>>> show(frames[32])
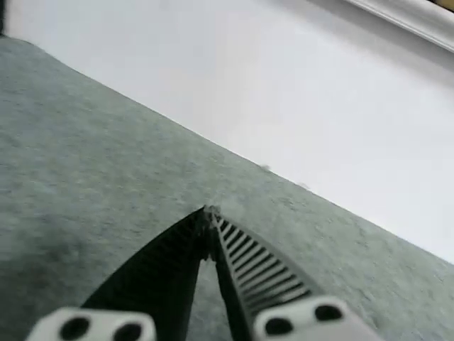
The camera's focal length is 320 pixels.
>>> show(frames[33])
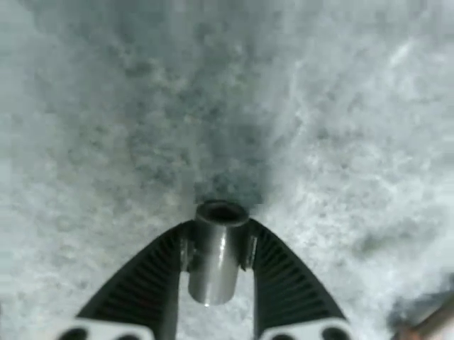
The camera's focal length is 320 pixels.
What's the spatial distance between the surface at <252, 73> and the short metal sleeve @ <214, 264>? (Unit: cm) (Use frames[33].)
7 cm
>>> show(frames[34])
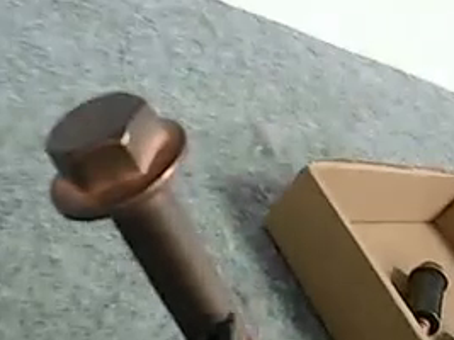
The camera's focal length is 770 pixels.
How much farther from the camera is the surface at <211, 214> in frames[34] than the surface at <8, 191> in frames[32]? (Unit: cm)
9 cm
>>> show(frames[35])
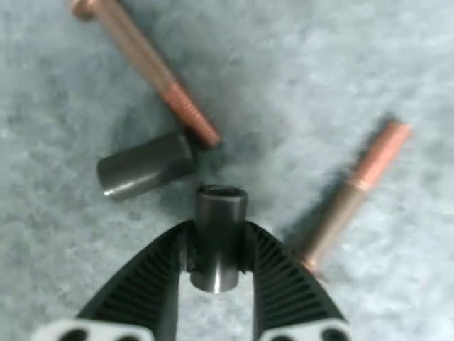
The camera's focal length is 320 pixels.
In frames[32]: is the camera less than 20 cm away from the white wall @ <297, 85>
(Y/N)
N
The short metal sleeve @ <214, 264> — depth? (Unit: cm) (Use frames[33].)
11 cm
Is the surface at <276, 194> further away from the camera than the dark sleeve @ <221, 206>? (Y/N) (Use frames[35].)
Y
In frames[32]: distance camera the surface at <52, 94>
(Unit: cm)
41 cm
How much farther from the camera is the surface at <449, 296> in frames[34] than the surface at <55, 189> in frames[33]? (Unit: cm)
28 cm
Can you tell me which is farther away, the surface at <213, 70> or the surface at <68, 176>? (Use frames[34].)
The surface at <213, 70>
